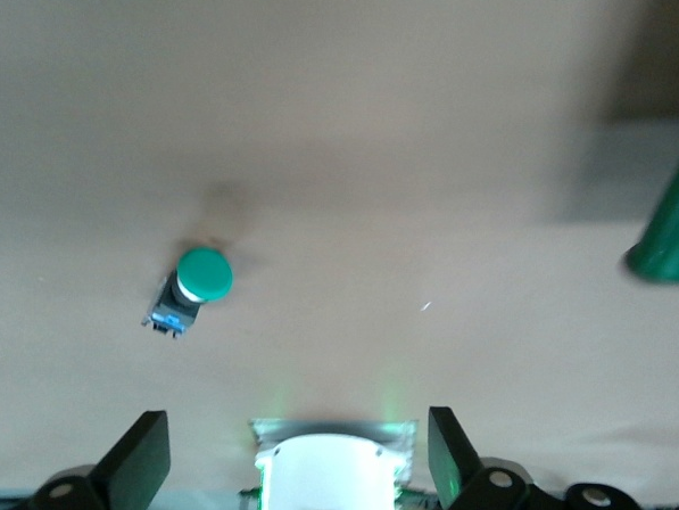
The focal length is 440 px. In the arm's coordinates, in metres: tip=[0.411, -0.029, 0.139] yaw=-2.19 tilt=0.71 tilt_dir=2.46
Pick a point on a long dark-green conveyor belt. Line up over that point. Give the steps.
Long dark-green conveyor belt: at (664, 237)
Going straight down, the gripper lands at: (322, 182)
Gap right in the picture ≈ 0.164 m
Gap up in the picture ≈ 0.018 m, after correcting for the viewing angle (in raw pixels, the point is below the landing spot)
Picture right, in the arm's axes = (cos(yaw), sin(yaw)) = (cos(-2.19), sin(-2.19)) = (-0.580, -0.814)
Picture up, in the arm's axes = (-sin(yaw), cos(yaw)) = (0.814, -0.580)
Move = gap right · picture right + gap up · picture up = 0.164 · (-0.580, -0.814) + 0.018 · (0.814, -0.580) = (-0.080, -0.144) m
New position = tip + move = (0.411, -0.029) + (-0.080, -0.144) = (0.331, -0.173) m
Length of the move = √((-0.080)² + (-0.144)²) = 0.165 m
Lined up before the move (within 0.02 m)? 0.165 ≥ 0.02, so no
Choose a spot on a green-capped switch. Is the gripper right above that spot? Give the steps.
Green-capped switch: at (191, 288)
Going straight down, the gripper lands at: (322, 182)
Gap right in the picture ≈ -0.082 m
Gap up in the picture ≈ -0.054 m
Picture right, in the arm's axes = (cos(yaw), sin(yaw)) = (cos(-2.19), sin(-2.19)) = (-0.580, -0.814)
Picture up, in the arm's axes = (-sin(yaw), cos(yaw)) = (0.814, -0.580)
Move = gap right · picture right + gap up · picture up = -0.082 · (-0.580, -0.814) + (-0.054) · (0.814, -0.580) = (0.004, 0.098) m
New position = tip + move = (0.411, -0.029) + (0.004, 0.098) = (0.415, 0.069) m
Length of the move = √(0.004² + 0.098²) = 0.098 m
Lined up (within 0.02 m)? 0.098 ≥ 0.02, so no
